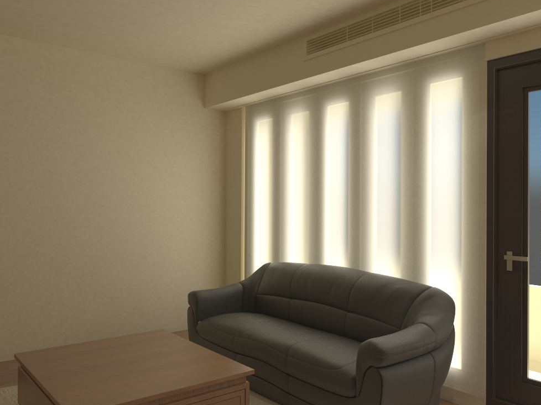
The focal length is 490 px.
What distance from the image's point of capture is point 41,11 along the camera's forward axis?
395cm

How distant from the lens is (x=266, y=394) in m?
3.64

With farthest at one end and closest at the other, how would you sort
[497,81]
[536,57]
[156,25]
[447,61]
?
1. [156,25]
2. [447,61]
3. [497,81]
4. [536,57]

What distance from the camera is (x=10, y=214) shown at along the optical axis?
179 inches

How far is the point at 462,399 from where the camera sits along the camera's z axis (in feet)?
11.6

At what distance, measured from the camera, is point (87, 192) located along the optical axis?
4975 mm

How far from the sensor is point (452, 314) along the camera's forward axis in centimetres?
332

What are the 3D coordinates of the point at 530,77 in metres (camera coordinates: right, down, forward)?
(1.71, -0.82, 3.22)

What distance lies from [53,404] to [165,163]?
3330 millimetres

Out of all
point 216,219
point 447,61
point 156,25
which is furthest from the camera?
point 216,219

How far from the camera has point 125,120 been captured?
5229mm

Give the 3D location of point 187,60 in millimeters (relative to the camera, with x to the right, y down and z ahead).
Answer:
(-887, -1524, 5263)

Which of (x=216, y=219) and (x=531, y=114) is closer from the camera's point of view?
(x=531, y=114)

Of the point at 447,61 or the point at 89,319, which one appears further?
the point at 89,319

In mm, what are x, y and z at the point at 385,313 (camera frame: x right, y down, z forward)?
(832, 802, 3553)

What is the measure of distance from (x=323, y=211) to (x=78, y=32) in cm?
277

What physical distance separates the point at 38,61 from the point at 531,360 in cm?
484

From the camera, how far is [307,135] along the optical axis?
484 cm

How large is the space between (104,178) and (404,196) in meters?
3.03

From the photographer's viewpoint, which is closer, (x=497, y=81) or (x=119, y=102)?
(x=497, y=81)

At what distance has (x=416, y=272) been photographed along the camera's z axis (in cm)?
384

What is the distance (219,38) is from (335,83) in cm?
116

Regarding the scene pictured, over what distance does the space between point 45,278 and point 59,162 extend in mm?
1140
